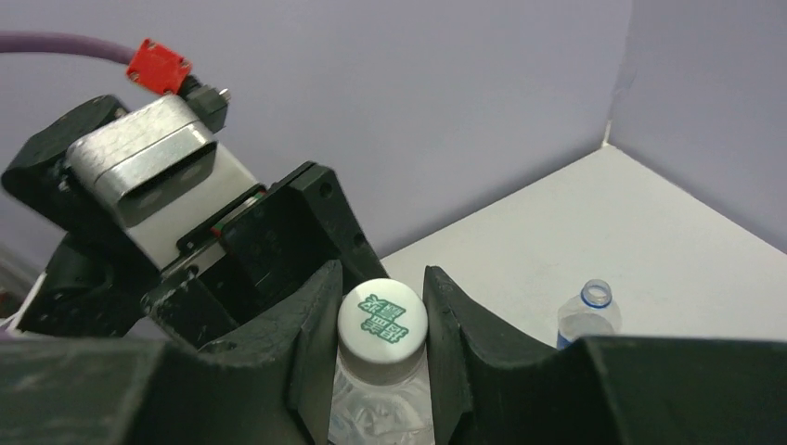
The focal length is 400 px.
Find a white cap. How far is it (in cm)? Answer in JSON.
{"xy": [383, 322], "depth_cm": 12.6}
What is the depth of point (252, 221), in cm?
18.6
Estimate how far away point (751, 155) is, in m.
0.635
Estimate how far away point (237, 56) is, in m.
0.479
